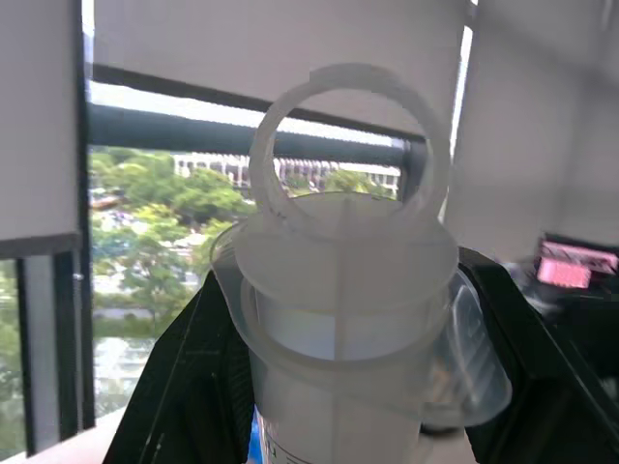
I need the actual distance from the syringe at <338, 319> to pixel <515, 357>, not the on-screen one. No need to be exact.
3 centimetres.
Let me know the depth of pixel <69, 124>. No need to be exact.
55 centimetres.
camera-to-pixel <65, 160> minus camera-to-syringe at <338, 319>? No need to be exact.
49 centimetres.
Pixel <515, 357> is how far from the camera? No need to be exact.
6 centimetres.
At what distance from the camera does pixel <75, 309> appear? No need to be exact.
69 centimetres.
